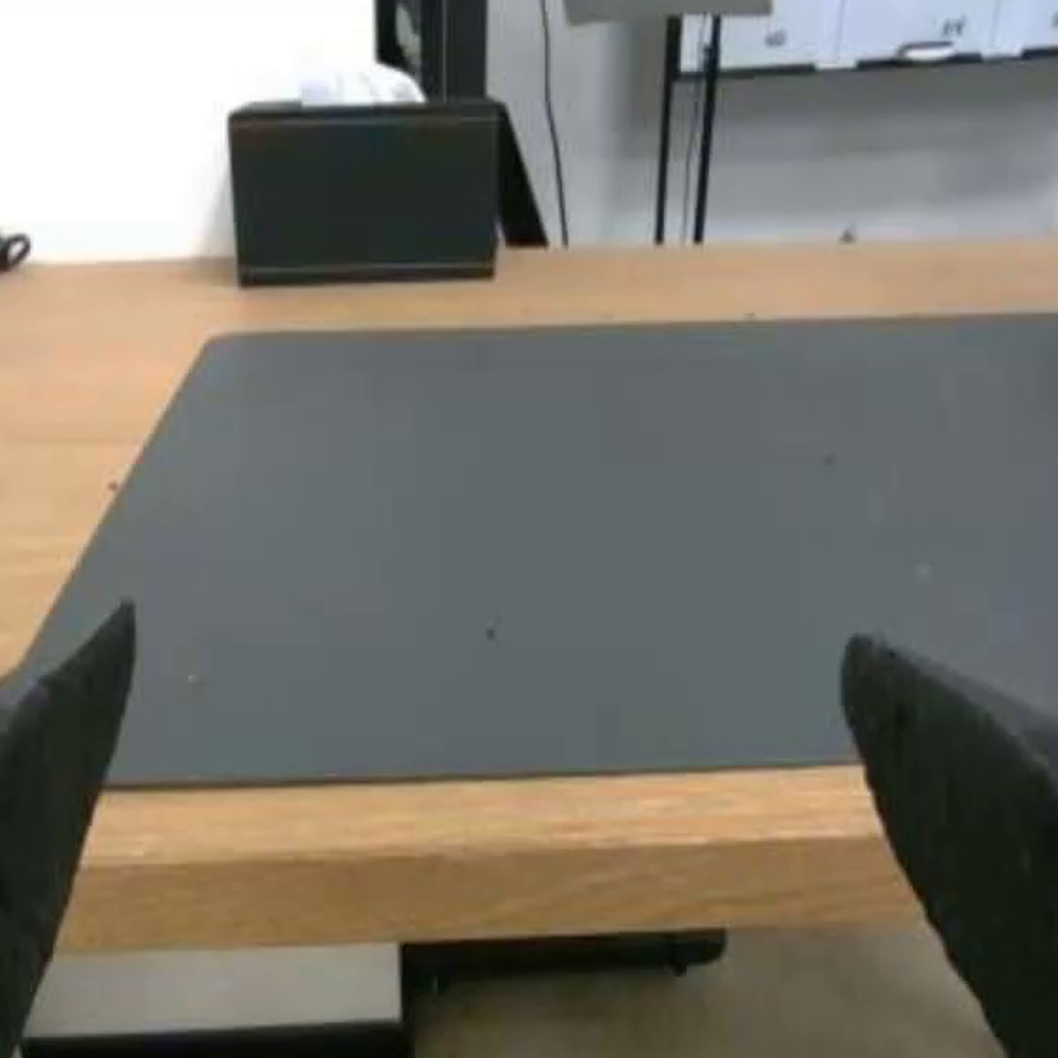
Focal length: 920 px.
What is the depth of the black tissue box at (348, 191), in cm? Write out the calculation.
True span ≈ 19.9 cm
Edges: (233, 194), (497, 189)
Span in pixels = √((497 − 233)² + (194 − 189)²) = 264 px
Distance = focal length × true span ÷ span in pixels = 920 × 19.9 ÷ 264 = 69.3 cm
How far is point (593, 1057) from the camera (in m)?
1.179
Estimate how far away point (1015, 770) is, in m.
0.094
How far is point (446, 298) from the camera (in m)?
0.672
